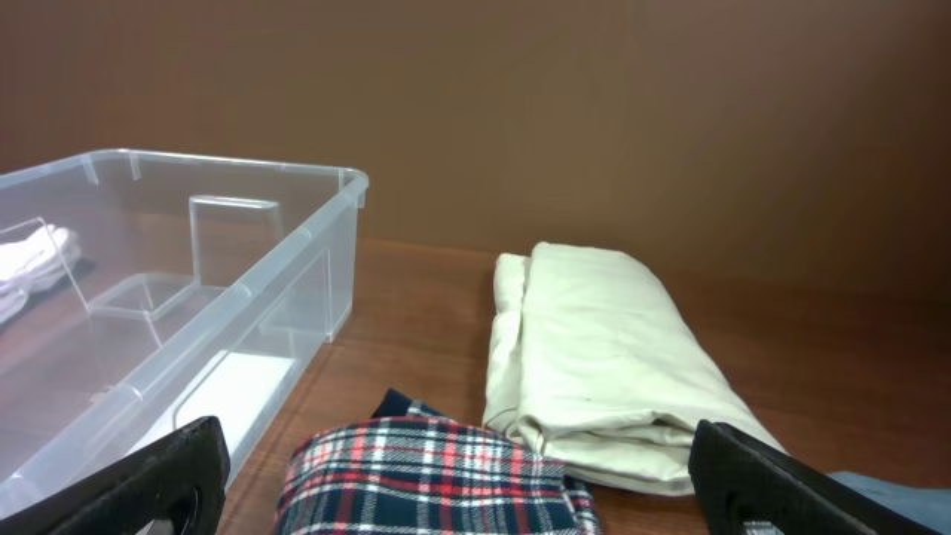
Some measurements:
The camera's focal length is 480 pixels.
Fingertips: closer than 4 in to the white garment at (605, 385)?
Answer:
No.
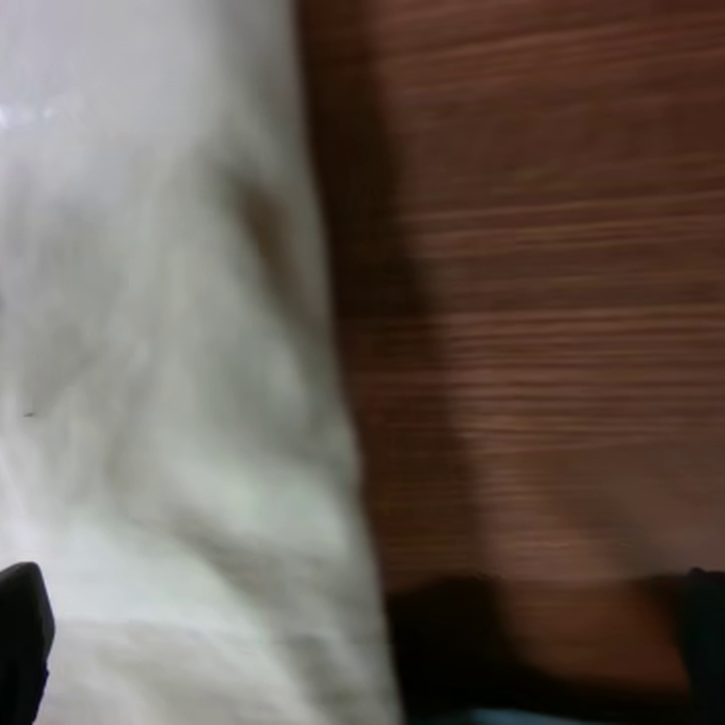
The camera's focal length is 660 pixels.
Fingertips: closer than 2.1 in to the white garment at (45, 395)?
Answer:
No.
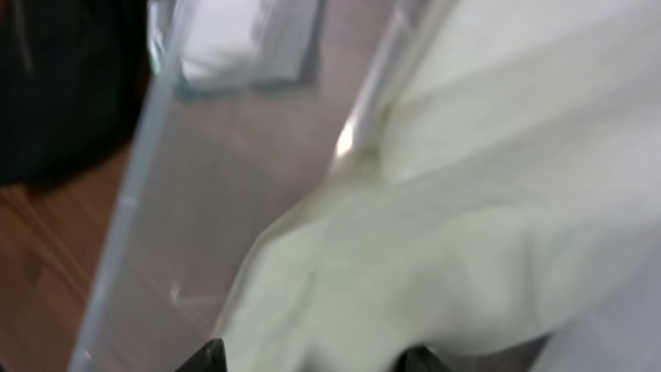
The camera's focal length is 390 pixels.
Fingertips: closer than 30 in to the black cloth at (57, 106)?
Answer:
Yes.
